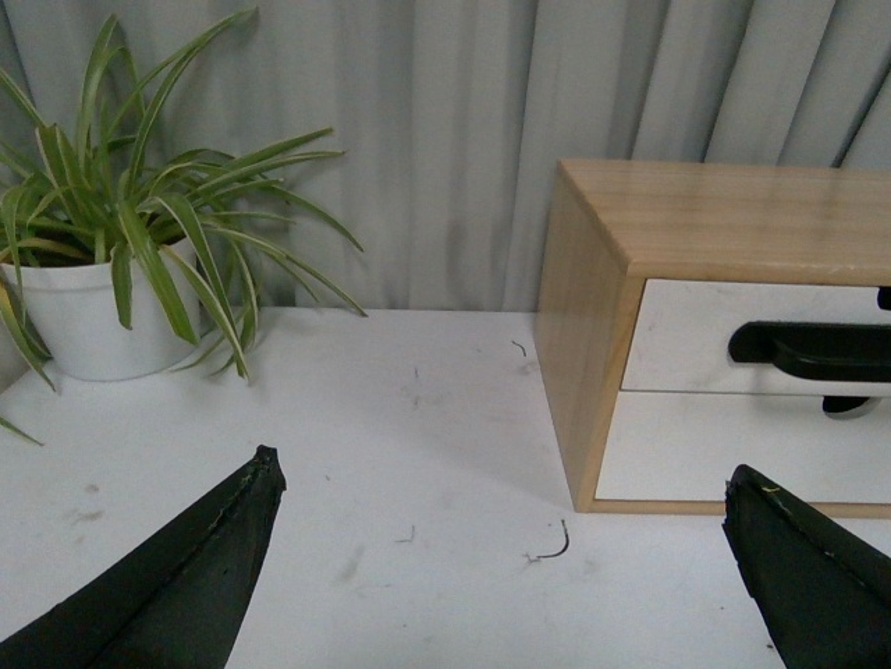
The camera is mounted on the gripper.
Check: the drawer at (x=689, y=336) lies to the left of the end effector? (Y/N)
N.
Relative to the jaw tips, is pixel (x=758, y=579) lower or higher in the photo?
Lower.
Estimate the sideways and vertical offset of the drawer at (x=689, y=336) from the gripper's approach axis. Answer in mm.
Right by 142mm and down by 98mm.
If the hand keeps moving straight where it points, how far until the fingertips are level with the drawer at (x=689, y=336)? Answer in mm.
220mm.
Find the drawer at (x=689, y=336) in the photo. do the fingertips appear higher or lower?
Lower.
